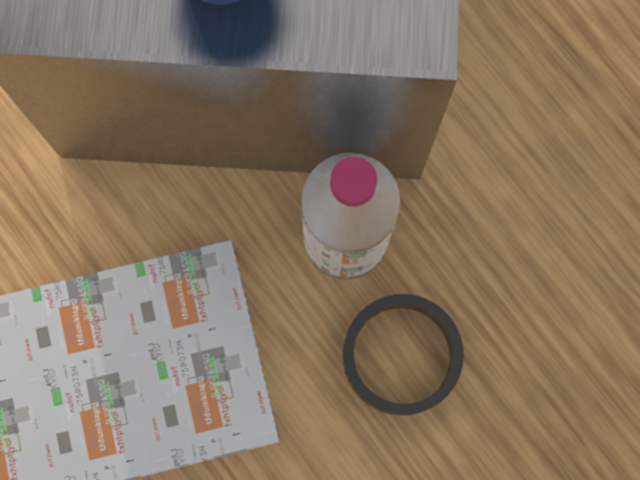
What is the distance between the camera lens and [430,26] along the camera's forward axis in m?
0.655

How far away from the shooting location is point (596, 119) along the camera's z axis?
886mm

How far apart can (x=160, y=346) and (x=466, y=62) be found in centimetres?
34.2

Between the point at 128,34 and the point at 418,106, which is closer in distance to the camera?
the point at 128,34

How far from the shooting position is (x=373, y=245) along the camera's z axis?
0.742m

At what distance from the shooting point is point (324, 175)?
0.720 meters

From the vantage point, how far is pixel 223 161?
33.77 inches

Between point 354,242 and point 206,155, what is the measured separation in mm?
175

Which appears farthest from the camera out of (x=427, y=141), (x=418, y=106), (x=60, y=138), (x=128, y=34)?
(x=60, y=138)

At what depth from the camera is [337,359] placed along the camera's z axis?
0.845 metres

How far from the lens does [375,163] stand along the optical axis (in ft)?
2.413

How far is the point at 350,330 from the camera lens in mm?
826

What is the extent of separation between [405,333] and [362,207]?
0.590 ft

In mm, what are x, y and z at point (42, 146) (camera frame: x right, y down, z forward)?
(-227, -76, 879)

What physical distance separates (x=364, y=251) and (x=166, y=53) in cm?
20.0

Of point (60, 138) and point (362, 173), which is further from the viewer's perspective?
point (60, 138)

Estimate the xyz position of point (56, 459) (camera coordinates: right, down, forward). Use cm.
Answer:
(-19.9, 16.6, 81.5)
